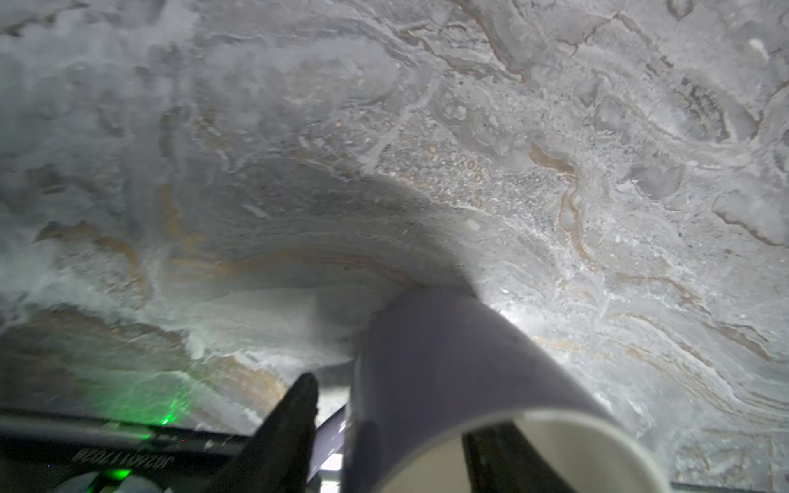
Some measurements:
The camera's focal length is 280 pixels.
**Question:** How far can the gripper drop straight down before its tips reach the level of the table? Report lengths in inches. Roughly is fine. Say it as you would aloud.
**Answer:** two inches

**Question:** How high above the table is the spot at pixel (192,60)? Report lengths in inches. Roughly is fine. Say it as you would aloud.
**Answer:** zero inches

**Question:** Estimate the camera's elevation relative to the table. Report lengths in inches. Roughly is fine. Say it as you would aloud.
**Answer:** five inches

